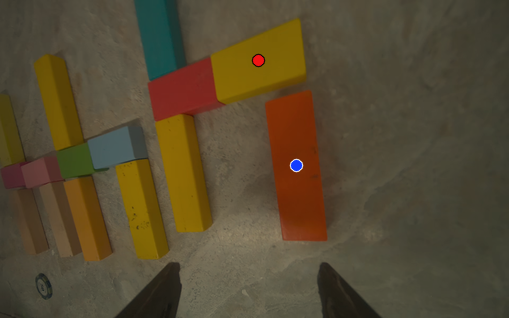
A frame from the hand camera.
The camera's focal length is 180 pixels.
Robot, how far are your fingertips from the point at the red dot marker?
I'd put it at 11.8 cm.
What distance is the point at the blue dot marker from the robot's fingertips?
Distance is 6.4 cm.
